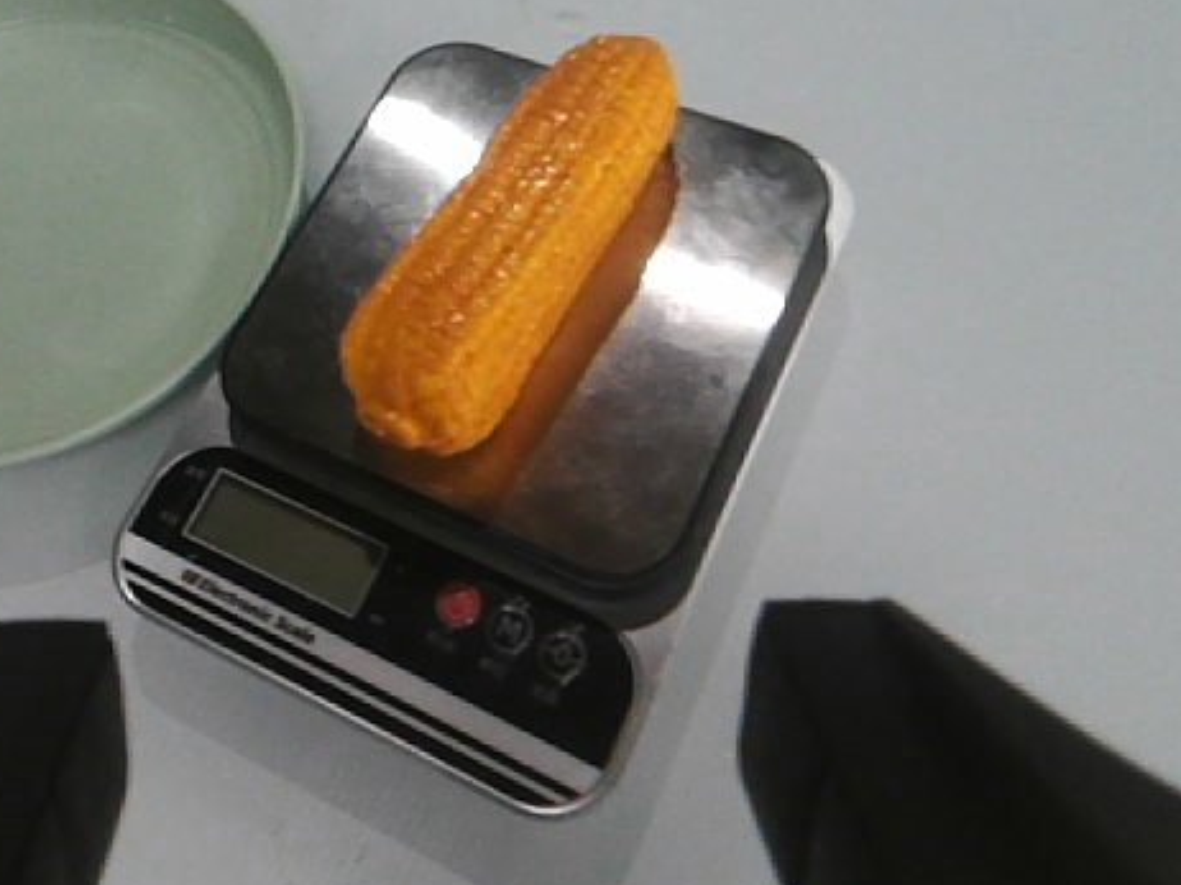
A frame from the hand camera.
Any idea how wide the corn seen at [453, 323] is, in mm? ~40 millimetres
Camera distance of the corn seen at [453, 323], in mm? ~301 millimetres
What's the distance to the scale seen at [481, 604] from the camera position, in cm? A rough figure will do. ~32 centimetres
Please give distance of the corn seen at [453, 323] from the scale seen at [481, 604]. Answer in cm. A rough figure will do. ~8 centimetres
